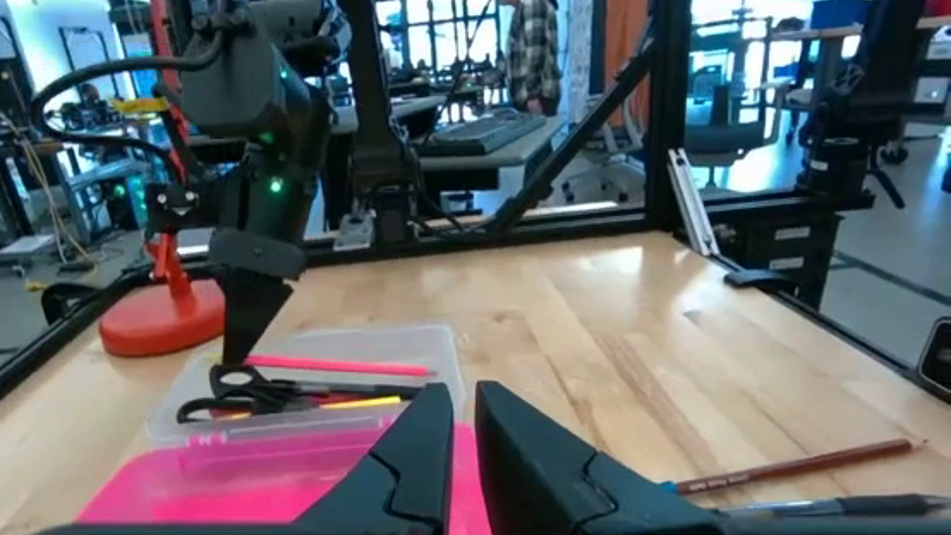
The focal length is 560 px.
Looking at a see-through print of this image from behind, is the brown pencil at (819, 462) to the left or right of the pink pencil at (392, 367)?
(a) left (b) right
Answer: (a)
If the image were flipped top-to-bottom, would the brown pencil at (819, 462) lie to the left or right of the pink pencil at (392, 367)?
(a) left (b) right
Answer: (b)
